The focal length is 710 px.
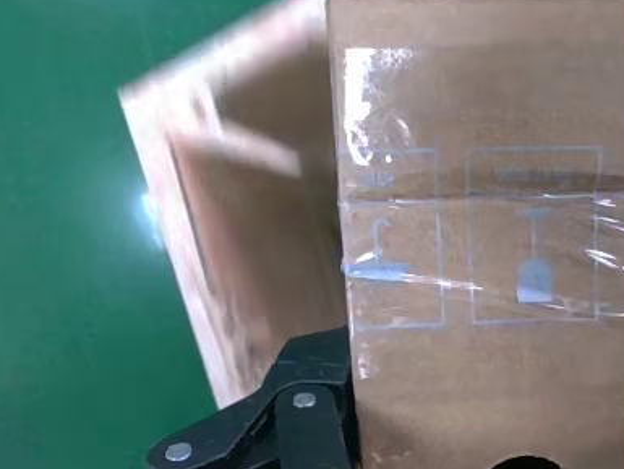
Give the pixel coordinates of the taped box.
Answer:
(496, 307)

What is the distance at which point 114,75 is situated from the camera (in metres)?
0.635

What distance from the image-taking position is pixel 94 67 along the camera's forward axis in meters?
0.642

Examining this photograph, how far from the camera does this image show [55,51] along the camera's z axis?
655 millimetres

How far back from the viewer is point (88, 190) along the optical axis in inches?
25.08

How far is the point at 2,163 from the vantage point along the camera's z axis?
66.8 cm

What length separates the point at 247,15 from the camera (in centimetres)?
59.7

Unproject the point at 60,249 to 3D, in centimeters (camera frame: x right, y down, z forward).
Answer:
(-21.1, 1.4, 64.3)

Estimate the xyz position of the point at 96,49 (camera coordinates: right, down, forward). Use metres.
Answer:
(-0.177, -0.153, 0.642)

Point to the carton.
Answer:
[222,224]

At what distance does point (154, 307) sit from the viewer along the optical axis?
2.006 ft

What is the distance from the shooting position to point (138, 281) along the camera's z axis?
617 millimetres

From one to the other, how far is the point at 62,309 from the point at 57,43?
227 mm
